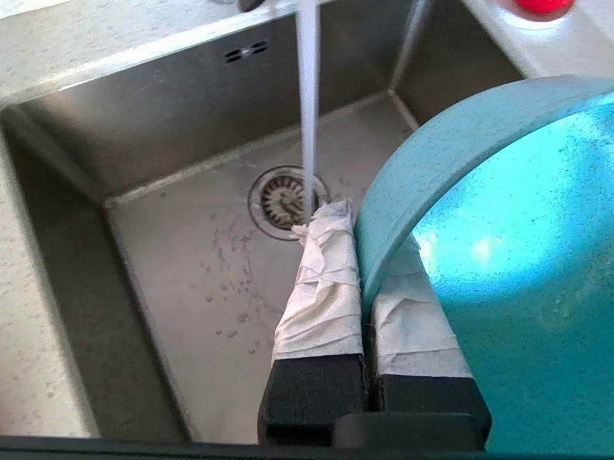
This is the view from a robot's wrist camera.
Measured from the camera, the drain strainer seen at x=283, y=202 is 60.0 cm away.
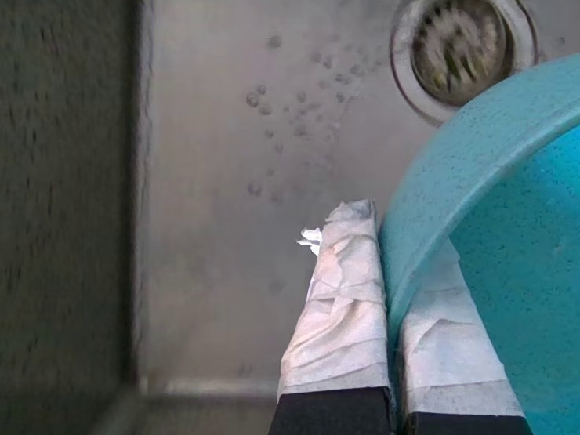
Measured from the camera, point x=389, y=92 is 38.5 cm away.
